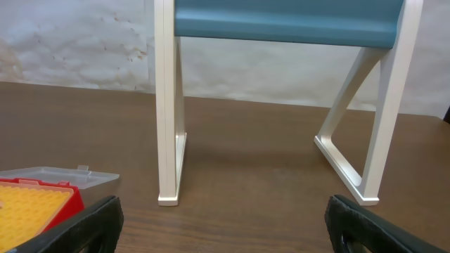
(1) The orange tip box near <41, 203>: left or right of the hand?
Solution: left
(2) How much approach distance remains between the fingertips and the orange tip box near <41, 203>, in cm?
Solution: 8.8
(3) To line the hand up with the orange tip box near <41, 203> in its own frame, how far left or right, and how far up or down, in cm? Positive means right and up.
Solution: [-18.4, -10.1]
